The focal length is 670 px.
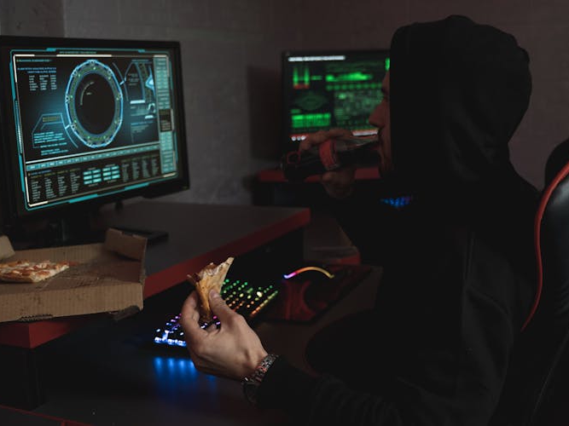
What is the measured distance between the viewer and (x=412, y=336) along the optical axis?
33.8 inches

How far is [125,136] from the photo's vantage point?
1.44m

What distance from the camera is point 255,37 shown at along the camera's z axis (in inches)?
107

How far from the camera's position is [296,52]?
2.75 metres

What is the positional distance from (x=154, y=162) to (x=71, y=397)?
2.11 ft

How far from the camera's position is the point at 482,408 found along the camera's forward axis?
2.70ft

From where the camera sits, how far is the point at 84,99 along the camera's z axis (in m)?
1.32

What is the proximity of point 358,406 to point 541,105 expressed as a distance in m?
2.51

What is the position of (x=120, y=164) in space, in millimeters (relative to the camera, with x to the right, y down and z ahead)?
(-349, -103, 1425)

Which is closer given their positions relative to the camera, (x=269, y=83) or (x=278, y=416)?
(x=278, y=416)

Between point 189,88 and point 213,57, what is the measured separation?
0.66 ft

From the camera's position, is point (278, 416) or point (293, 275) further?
point (293, 275)

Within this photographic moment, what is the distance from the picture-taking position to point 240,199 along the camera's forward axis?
270cm

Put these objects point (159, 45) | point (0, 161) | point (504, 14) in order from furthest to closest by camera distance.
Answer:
point (504, 14) → point (159, 45) → point (0, 161)

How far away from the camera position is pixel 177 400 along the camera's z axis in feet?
3.31

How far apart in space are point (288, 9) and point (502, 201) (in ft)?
7.81

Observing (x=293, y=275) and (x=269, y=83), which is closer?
(x=293, y=275)

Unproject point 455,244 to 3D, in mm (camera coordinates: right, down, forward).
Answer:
(220, 40, 853)

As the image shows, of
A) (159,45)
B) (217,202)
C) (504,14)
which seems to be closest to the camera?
(159,45)

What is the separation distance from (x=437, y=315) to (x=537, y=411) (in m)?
0.24

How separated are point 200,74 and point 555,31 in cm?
163

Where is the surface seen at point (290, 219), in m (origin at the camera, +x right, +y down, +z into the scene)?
(0.01, 0.02, 1.64)

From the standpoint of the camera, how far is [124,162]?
56.5 inches
